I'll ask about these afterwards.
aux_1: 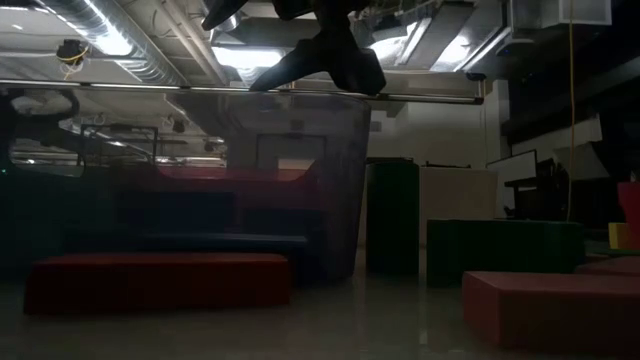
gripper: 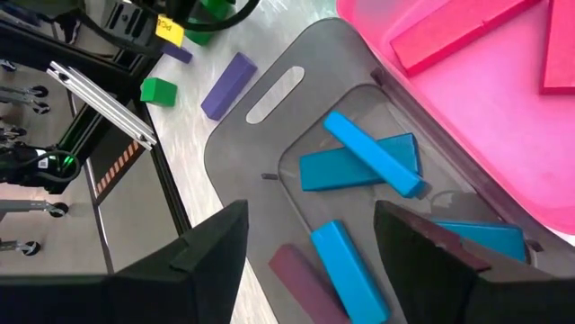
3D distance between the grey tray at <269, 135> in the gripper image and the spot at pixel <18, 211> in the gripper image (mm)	2764
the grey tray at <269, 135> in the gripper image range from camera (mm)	265
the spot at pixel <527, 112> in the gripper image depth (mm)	181
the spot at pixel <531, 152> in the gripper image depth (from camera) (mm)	178
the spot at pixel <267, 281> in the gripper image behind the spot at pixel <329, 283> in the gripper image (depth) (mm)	37
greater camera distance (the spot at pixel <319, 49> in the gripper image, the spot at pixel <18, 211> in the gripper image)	spot at pixel <18, 211> in the gripper image
